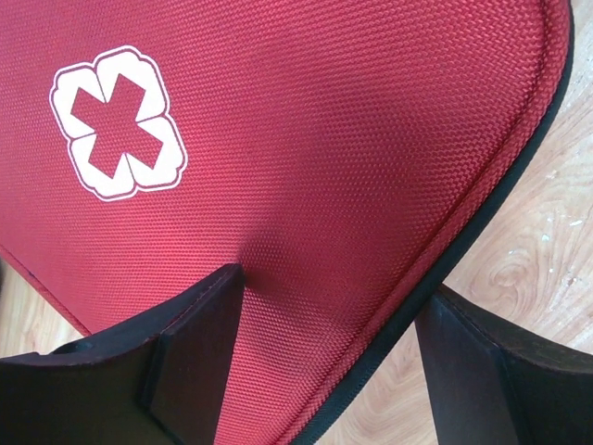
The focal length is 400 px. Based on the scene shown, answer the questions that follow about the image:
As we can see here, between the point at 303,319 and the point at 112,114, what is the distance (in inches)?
4.14

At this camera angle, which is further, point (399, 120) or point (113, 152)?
point (113, 152)

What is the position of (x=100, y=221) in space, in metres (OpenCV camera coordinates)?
(-0.082, -0.001, 0.174)

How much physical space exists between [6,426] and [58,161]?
154 mm

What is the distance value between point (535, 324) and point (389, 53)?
0.512ft

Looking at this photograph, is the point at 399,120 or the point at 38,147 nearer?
the point at 399,120

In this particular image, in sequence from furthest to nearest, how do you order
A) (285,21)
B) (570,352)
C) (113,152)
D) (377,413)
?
1. (377,413)
2. (113,152)
3. (285,21)
4. (570,352)

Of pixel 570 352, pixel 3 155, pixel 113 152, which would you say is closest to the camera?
pixel 570 352

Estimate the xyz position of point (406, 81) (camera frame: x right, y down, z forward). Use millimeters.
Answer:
(29, -38, 105)

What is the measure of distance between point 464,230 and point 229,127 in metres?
0.081

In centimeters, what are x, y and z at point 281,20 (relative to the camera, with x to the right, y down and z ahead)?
(-0.4, -5.9, 11.8)

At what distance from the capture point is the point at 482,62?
9.5 cm

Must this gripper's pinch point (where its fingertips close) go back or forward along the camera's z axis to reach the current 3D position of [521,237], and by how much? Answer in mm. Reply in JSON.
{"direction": "forward", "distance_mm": 33}

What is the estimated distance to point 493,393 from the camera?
0.234 ft

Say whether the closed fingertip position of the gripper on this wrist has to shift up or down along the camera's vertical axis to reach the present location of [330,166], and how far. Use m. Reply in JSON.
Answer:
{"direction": "up", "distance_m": 0.037}

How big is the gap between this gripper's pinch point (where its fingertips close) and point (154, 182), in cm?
7.4

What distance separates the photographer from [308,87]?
0.392 feet

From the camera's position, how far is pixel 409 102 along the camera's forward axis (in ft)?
0.347

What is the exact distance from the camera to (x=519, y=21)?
0.295 feet

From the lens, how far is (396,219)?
11.4 centimetres

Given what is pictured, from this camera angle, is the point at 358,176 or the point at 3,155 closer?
the point at 358,176

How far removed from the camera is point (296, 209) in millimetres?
130

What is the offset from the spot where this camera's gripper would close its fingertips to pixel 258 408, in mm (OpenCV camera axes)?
(-26, 53, 8)

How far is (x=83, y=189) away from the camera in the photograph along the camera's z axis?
6.86 inches

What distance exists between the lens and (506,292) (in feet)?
0.625

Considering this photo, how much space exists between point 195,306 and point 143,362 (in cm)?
3.1

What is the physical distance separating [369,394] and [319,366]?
4.87 inches
